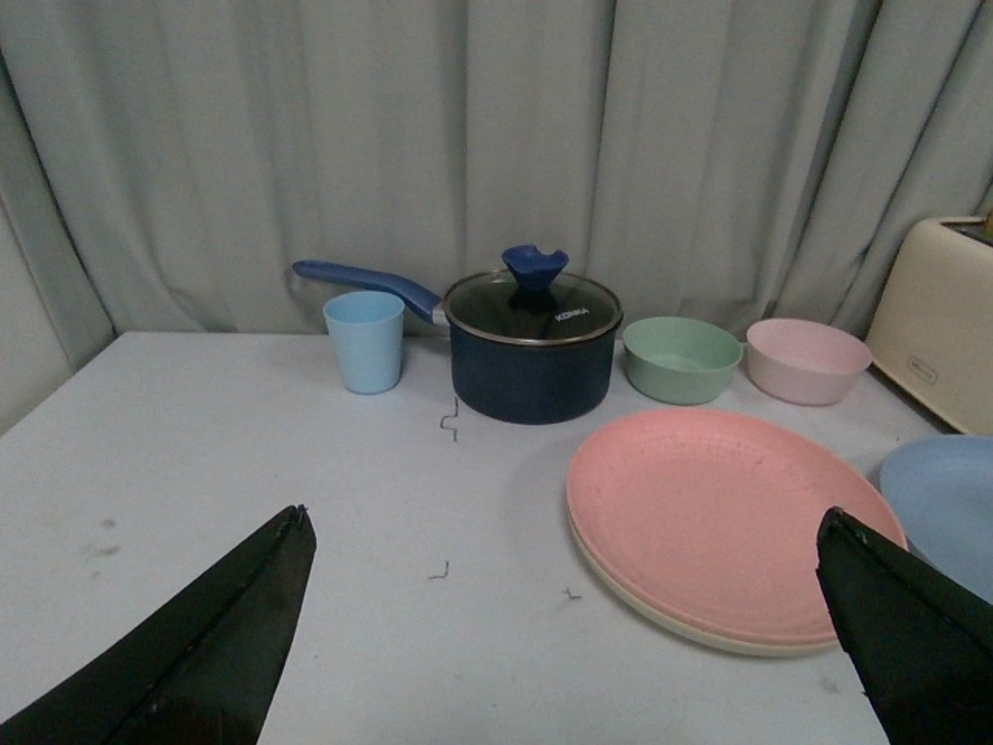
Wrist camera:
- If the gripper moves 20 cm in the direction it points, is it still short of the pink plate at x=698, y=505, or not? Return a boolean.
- True
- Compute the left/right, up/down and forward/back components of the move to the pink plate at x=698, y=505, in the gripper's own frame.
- Move 5.7 in right, 9.7 in down and 11.1 in forward.
